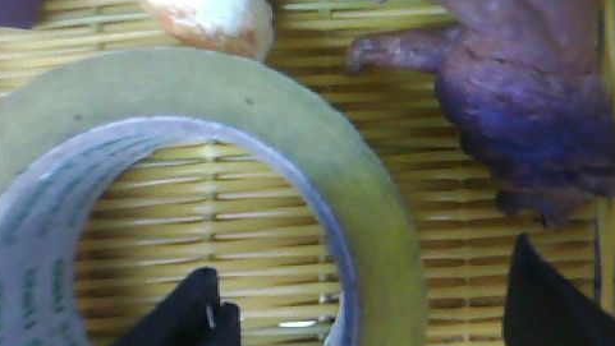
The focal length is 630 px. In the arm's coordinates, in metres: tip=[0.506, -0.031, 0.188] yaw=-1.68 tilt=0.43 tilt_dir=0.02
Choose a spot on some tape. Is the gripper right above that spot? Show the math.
Tape: at (33, 165)
Where the gripper would land: (374, 297)
Offset right in the picture ≈ -0.070 m
Offset up in the picture ≈ 0.029 m
Picture right, in the arm's axes = (cos(yaw), sin(yaw)) = (cos(-1.68), sin(-1.68)) = (-0.109, -0.994)
Picture up, in the arm's axes = (-sin(yaw), cos(yaw)) = (0.994, -0.109)
Move = offset right * picture right + offset up * picture up = -0.070 * (-0.109, -0.994) + 0.029 * (0.994, -0.109) = (0.036, 0.066) m
Target = tip + move = (0.506, -0.031) + (0.036, 0.066) = (0.542, 0.035) m
Length of the move = sqrt(0.036^2 + 0.066^2) = 0.075 m
Lined up (within 0.02 m)? 0.075 >= 0.02, so no
